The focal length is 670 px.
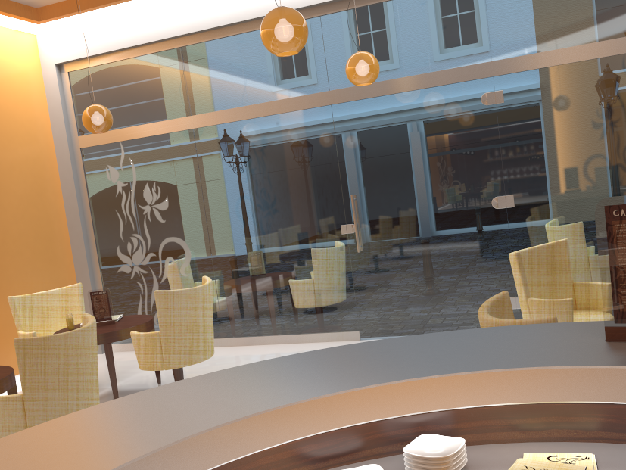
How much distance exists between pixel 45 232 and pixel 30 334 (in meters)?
1.90

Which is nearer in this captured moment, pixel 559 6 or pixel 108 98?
pixel 559 6

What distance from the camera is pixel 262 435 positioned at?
1693 mm

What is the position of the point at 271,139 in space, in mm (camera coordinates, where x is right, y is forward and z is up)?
(-447, 7255, 1023)

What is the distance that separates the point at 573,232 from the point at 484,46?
1956 millimetres

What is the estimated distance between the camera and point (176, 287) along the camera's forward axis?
309 inches

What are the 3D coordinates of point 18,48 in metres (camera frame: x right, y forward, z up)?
(-3.34, 7.74, 2.11)

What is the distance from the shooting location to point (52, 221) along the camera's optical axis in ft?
26.1

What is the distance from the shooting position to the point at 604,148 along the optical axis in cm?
615

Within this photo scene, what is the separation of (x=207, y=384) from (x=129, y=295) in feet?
20.9

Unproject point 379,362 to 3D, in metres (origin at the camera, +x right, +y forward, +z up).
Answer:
(0.20, 2.01, -0.39)

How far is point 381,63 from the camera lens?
6768 millimetres

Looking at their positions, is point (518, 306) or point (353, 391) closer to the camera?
point (353, 391)

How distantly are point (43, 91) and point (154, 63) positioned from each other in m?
1.47

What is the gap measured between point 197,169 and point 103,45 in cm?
179

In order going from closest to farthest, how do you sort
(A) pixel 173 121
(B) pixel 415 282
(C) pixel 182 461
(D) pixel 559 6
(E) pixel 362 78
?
(C) pixel 182 461, (E) pixel 362 78, (D) pixel 559 6, (B) pixel 415 282, (A) pixel 173 121

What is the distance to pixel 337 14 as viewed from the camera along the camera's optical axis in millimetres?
6870

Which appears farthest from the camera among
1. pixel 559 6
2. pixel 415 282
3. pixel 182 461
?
pixel 415 282

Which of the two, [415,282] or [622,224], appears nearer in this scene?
[622,224]

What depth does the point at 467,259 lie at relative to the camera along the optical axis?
6675mm

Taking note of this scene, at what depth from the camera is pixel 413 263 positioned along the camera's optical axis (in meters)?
6.87

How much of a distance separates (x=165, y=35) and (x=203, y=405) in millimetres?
6366

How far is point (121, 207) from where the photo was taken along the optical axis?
26.2ft
